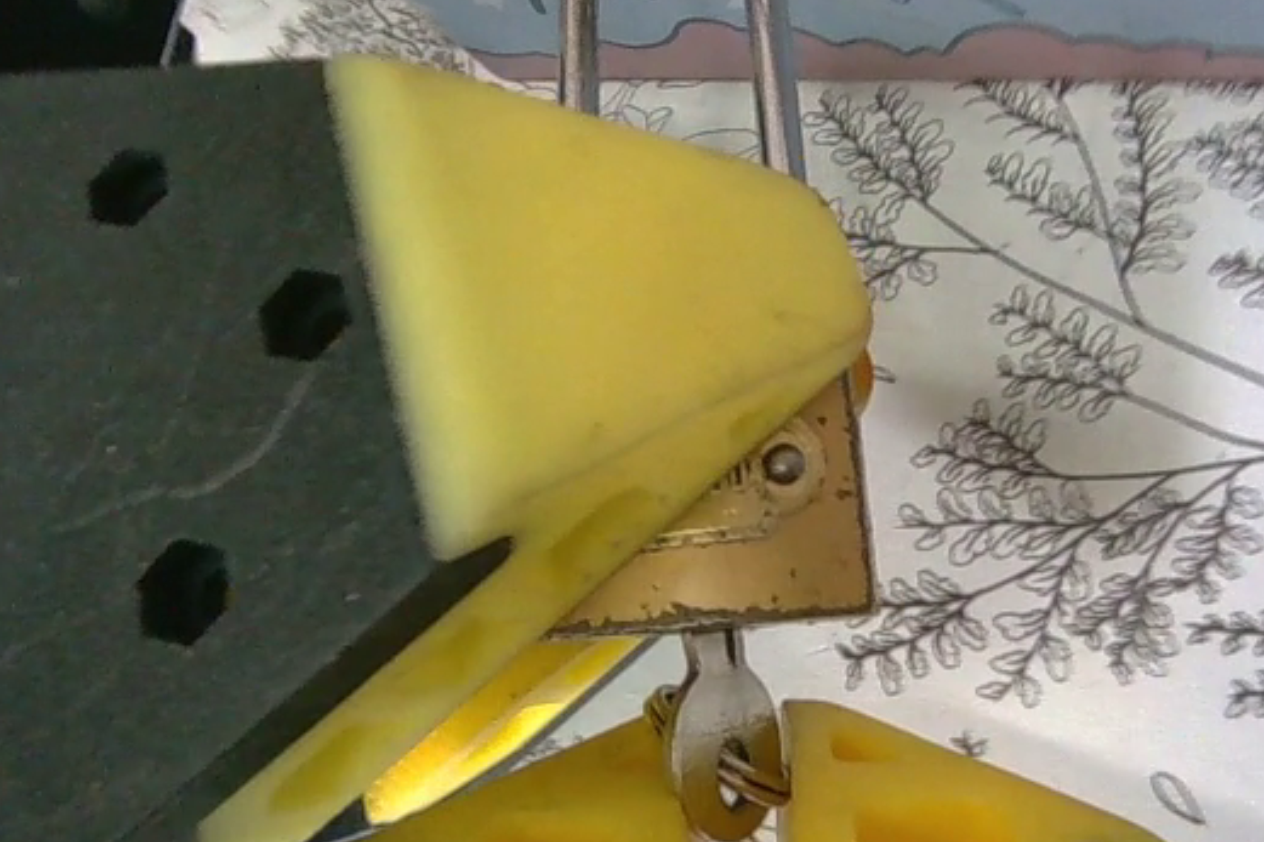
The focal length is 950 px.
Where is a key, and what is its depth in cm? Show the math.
Position in the image: (721, 734)
Opposite edges: (711, 635), (734, 840)
Span in pixels = sqrt((734 - 711)**2 + (840 - 635)**2) = 206 px
Physical span ~ 1.5 cm
Depth = focal length * physical span / span in pixels = 950 * 1.5 / 206 = 6.9 cm
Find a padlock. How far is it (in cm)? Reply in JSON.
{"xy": [755, 530], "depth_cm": 7.4}
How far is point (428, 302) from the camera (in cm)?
5.5
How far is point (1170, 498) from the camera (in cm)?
10.4
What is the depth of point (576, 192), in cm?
6.3
